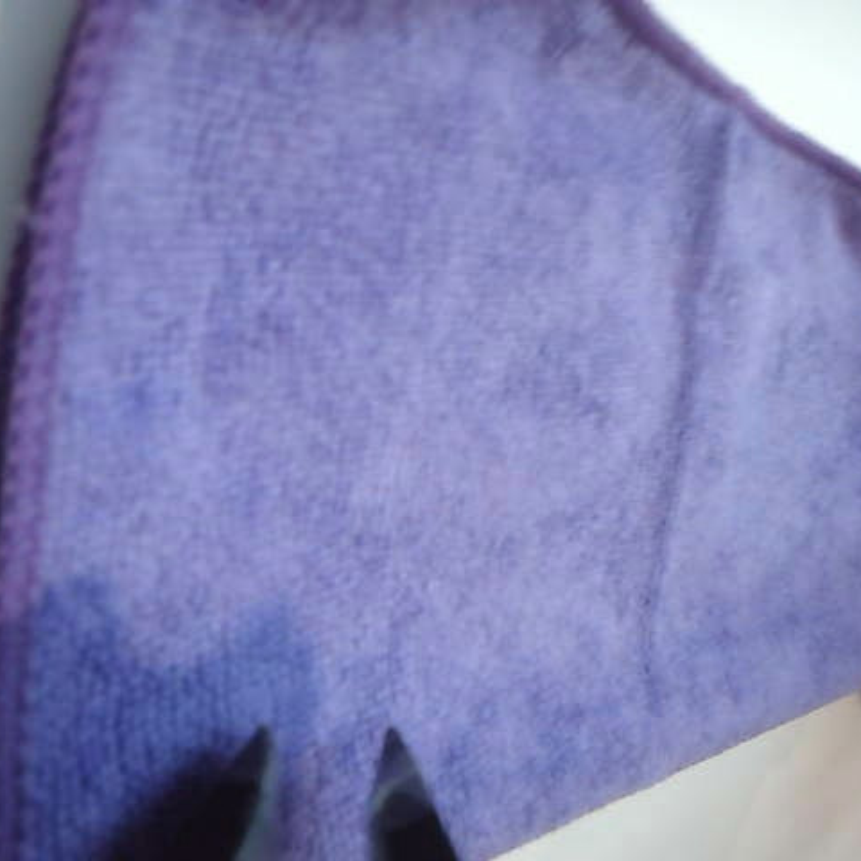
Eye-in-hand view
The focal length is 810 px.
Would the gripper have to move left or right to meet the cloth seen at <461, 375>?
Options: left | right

right

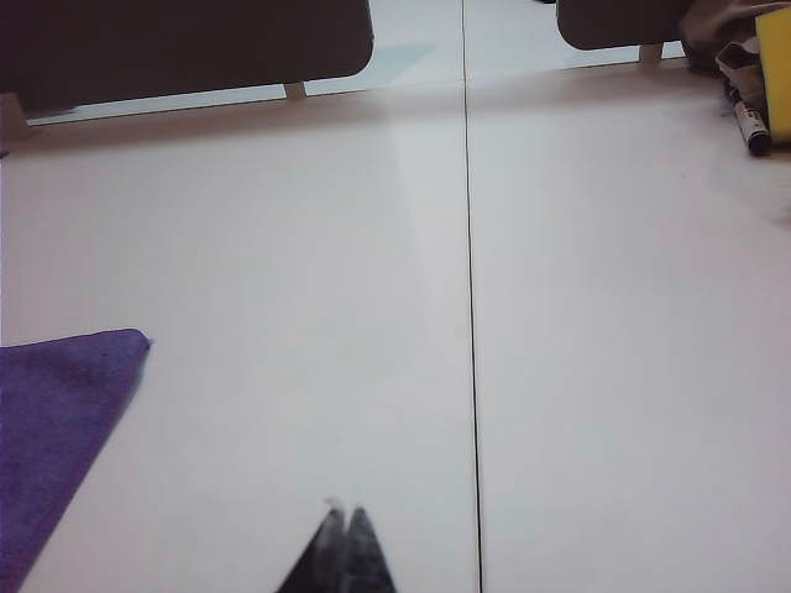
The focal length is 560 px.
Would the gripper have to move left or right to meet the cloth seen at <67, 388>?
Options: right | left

left

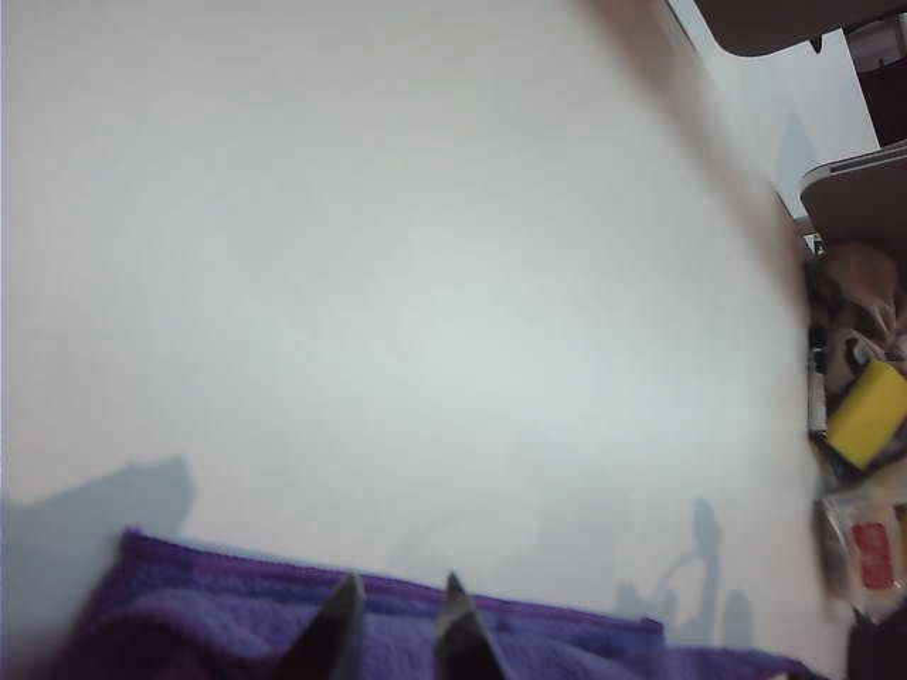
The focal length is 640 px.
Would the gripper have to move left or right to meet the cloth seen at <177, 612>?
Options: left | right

left

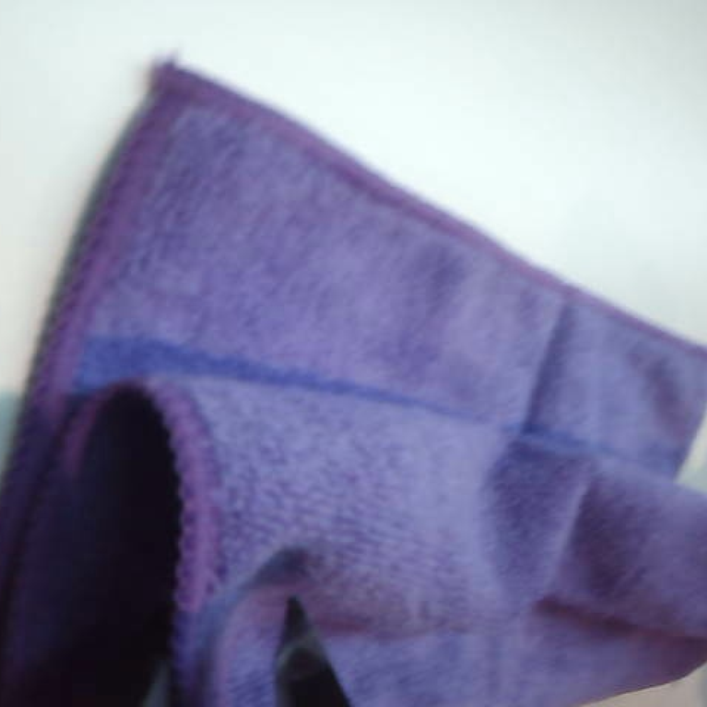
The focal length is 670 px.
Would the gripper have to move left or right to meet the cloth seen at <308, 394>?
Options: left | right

right

